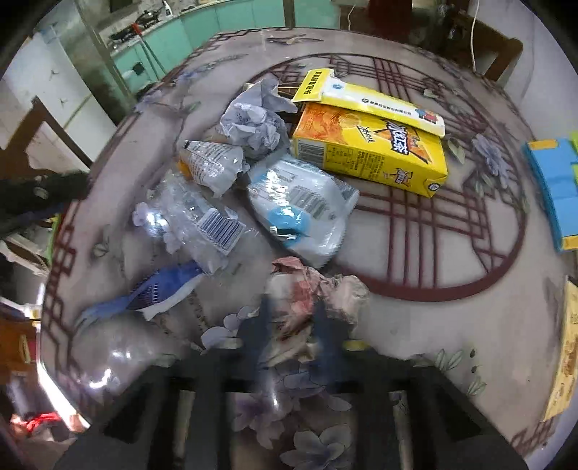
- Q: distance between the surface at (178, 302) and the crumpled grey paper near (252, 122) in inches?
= 6.3
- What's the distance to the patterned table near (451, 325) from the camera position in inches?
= 5.5
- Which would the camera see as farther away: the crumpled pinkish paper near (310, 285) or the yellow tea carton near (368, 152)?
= yellow tea carton
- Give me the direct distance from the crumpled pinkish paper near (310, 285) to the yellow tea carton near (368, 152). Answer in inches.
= 4.4
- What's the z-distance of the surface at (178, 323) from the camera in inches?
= 6.2
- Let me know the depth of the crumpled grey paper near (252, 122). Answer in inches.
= 6.5
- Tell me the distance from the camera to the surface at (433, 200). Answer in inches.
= 7.0
